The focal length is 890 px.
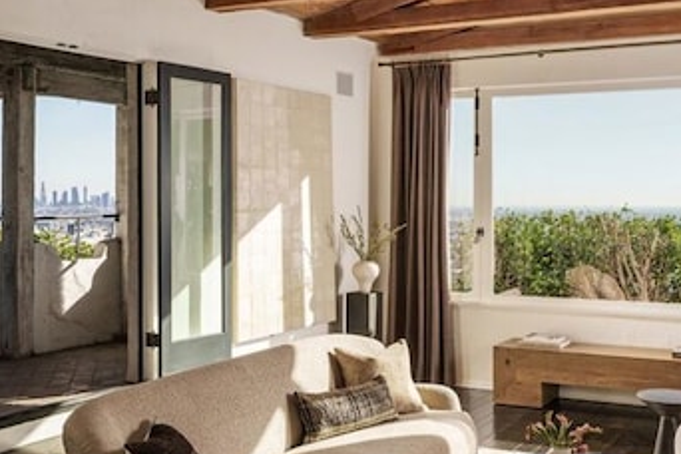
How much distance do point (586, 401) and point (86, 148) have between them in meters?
5.14

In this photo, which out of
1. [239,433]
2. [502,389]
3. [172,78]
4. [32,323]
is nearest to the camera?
[239,433]

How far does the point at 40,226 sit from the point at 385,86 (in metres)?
3.36

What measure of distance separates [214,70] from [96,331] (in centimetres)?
365

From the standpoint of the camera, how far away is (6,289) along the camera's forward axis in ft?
26.0

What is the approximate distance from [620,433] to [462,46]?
3.21m

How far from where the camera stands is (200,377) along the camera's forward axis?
3803mm

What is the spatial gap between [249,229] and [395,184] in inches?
65.2

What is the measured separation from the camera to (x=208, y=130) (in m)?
5.77

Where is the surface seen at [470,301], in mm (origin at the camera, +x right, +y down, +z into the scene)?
(1055, 604, 7128)

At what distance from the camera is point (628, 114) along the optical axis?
665 cm

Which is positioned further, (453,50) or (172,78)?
(453,50)

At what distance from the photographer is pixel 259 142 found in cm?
615

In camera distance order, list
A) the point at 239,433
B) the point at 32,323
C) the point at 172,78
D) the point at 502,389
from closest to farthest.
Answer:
the point at 239,433, the point at 172,78, the point at 502,389, the point at 32,323

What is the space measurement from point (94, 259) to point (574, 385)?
184 inches

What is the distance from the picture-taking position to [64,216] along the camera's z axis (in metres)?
8.50

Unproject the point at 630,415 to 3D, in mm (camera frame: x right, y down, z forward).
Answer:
(2066, 1343, 6098)

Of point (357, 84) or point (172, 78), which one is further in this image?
point (357, 84)

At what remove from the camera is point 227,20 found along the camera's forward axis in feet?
19.6

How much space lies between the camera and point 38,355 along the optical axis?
7.83m

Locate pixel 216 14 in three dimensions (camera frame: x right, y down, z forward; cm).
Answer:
(-76, -133, 588)

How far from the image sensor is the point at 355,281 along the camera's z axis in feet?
23.4

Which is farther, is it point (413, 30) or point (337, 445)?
point (413, 30)
